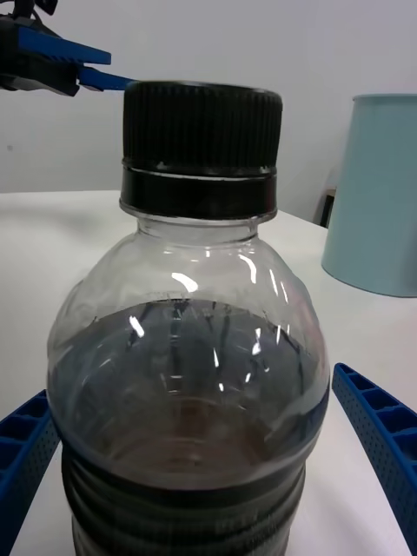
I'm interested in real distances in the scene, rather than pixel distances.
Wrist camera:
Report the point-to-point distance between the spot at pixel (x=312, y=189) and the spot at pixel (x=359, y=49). 2.3 feet
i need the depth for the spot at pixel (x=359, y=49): 5.4 feet
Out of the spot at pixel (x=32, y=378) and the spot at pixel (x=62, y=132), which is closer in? The spot at pixel (x=32, y=378)
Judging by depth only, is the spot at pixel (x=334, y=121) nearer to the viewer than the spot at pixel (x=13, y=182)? No
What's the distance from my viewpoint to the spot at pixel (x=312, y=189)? 6.1 feet
